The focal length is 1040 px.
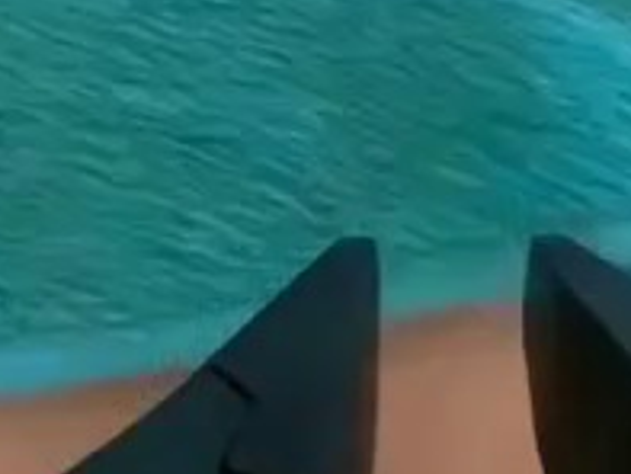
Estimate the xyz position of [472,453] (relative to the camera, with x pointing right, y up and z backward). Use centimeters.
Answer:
(2.0, -2.8, -13.8)

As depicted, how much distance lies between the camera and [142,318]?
0.127m

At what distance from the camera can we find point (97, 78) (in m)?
0.128

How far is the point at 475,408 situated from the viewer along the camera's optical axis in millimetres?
138

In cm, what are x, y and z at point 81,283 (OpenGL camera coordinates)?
(-2.8, -0.5, -12.5)

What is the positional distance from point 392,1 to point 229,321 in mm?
47

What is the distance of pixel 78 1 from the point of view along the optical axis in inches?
5.08

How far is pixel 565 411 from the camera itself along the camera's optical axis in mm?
88

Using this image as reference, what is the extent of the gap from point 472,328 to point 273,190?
0.033m

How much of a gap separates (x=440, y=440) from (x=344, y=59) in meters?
0.051

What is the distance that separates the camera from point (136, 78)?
5.10 inches

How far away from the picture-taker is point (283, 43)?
0.134 m

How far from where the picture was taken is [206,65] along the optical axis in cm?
13.2

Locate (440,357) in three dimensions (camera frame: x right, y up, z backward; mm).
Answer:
(16, -15, -138)

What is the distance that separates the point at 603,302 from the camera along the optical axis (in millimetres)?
87

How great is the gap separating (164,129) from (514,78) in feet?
0.156
